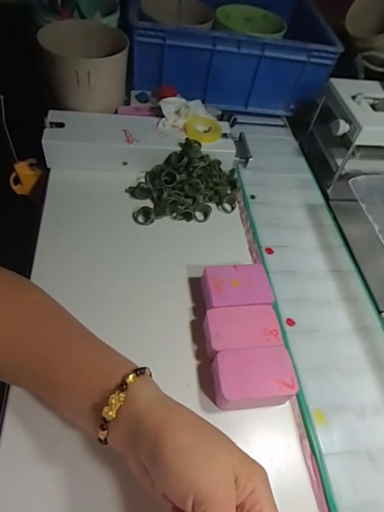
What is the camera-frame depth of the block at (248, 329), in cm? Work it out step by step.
Opposite edges: (205, 335), (277, 320)
Actual size across the line of sight ≈ 7.4 cm
Size in the image = √((277 − 205)² + (335 − 320)²) = 74 px
Focal length ≈ 360 px
Depth = focal length × actual size / size in the image = 360 × 7.4 / 74 = 36.0 cm
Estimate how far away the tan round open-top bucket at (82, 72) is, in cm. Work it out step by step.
Opposite edges: (82, 19), (82, 112)
Actual size across the line of sight ≈ 12.8 cm
Size in the image = 112 − 19 = 93 px
Depth = focal length × actual size / size in the image = 360 × 12.8 / 93 = 49.5 cm
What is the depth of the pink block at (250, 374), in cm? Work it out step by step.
Opposite edges: (213, 378), (296, 378)
Actual size across the line of sight ≈ 7.7 cm
Size in the image = 296 − 213 = 83 px
Depth = focal length × actual size / size in the image = 360 × 7.7 / 83 = 33.4 cm
